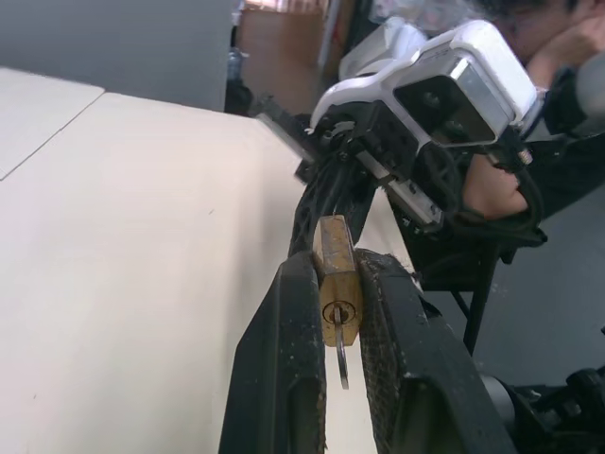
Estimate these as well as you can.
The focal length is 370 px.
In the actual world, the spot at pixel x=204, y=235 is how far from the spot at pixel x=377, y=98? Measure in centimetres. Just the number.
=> 19.7
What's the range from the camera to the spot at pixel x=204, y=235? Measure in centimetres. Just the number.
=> 31.8
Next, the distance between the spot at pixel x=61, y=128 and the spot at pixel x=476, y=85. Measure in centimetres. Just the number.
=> 43.6
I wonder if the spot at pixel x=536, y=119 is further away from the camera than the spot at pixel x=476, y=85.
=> yes
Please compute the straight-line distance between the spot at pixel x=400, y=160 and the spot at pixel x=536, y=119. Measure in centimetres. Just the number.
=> 17.0
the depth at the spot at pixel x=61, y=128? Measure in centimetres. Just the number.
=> 41.4
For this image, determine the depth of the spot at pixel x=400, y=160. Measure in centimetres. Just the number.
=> 18.3
